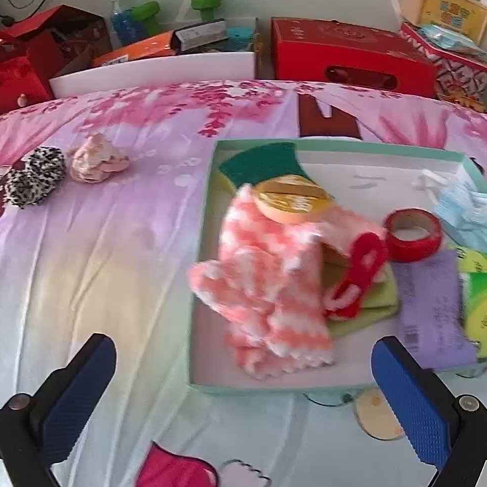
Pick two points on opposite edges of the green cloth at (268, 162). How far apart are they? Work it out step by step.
Actual size ≈ 7.1 cm
Opposite edges: (218, 170), (297, 159)
Size in pixels = √((297 - 218)² + (170 - 159)²) = 80 px
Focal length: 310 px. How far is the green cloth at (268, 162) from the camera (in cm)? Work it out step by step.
Distance = focal length · actual size / size in pixels = 310 · 7.1 / 80 = 27.5 cm
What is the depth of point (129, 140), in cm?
35.7
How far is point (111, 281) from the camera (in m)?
0.24
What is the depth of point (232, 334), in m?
0.19
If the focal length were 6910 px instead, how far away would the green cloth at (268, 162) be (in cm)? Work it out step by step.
Distance = focal length · actual size / size in pixels = 6910 · 7.1 / 80 = 613.3 cm
